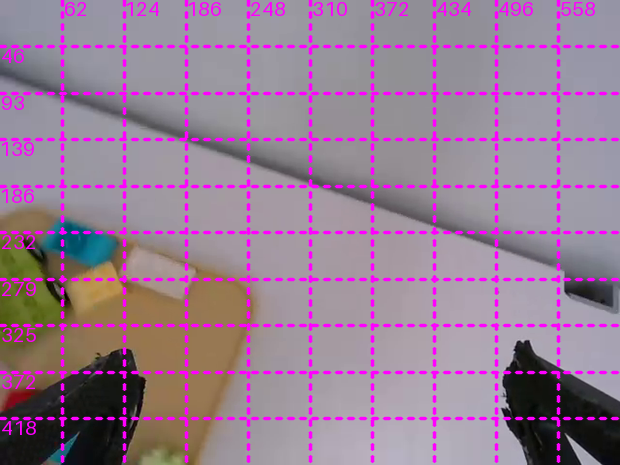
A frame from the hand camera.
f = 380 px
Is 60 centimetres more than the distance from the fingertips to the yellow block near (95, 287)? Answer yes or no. yes
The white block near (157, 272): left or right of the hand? left
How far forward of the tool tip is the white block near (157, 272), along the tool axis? around 23.9 centimetres
